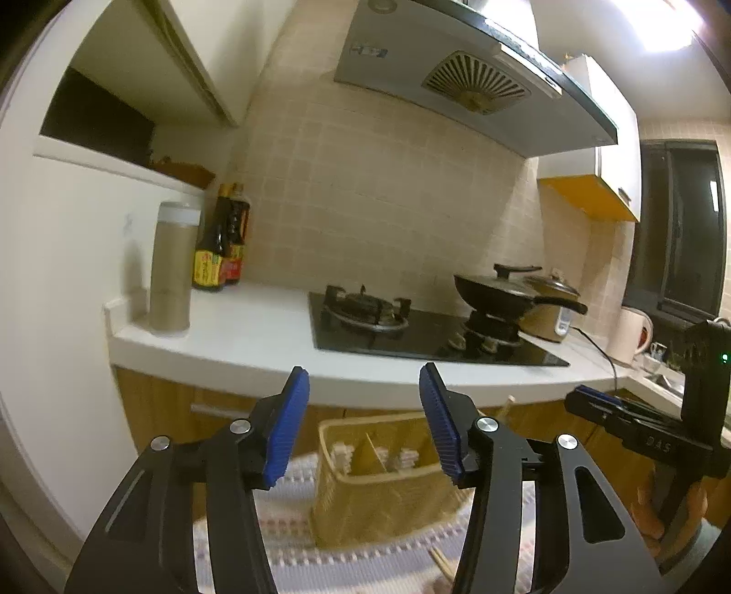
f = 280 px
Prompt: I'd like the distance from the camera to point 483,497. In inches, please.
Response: 2.0 inches.

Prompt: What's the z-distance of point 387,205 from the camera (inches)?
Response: I'd estimate 36.8 inches.

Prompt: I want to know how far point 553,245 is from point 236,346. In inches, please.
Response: It comes to 55.7 inches.

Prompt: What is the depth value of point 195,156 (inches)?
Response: Roughly 28.1 inches.

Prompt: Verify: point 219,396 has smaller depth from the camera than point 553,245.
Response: yes

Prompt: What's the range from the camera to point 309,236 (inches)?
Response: Roughly 35.5 inches.

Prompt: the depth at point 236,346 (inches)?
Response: Maybe 15.8 inches.

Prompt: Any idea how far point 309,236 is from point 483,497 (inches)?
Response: It comes to 36.1 inches.

